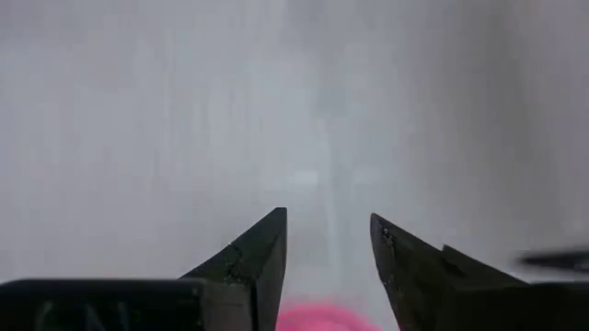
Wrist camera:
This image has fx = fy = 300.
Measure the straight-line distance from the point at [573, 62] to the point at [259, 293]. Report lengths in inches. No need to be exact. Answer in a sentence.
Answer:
In the real scene, the point at [573, 62] and the point at [259, 293] are separated by 17 in, point to point.
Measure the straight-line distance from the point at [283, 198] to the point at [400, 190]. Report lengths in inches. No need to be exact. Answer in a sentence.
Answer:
In the real scene, the point at [283, 198] and the point at [400, 190] are separated by 4 in, point to point.
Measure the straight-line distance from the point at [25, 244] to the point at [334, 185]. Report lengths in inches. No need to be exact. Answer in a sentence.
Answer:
In the real scene, the point at [25, 244] and the point at [334, 185] are separated by 11 in, point to point.
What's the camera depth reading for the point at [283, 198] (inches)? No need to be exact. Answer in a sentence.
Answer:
Measured from the camera, the point at [283, 198] is 11 in away.
